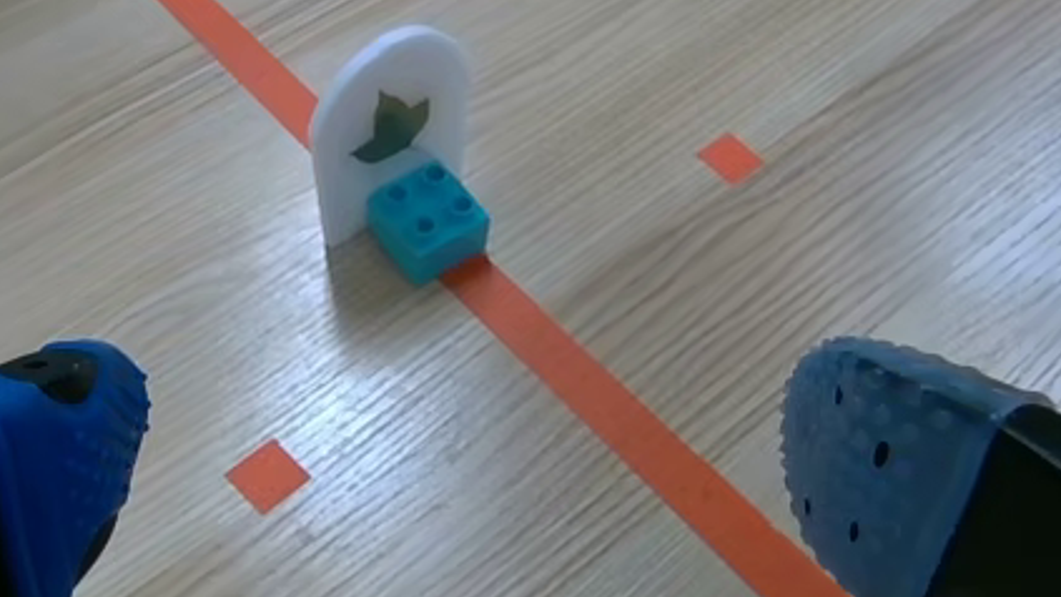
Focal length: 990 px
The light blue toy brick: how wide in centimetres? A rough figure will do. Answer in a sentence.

To grasp the light blue toy brick, the gripper must open about 3 cm.

